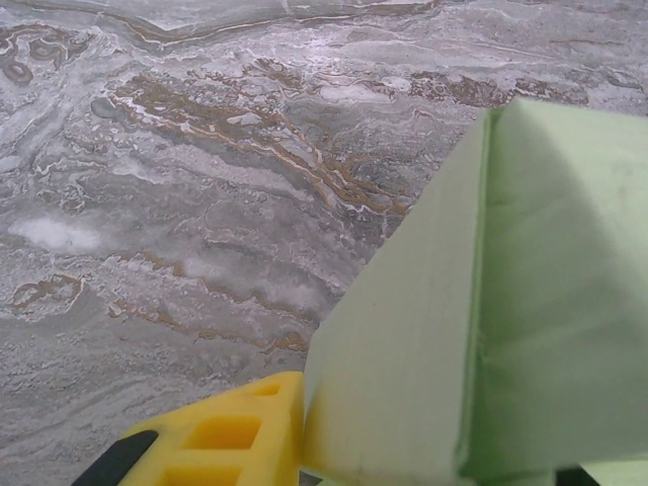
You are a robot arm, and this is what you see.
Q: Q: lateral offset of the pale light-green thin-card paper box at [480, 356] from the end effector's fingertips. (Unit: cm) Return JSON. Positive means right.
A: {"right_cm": 1.7}
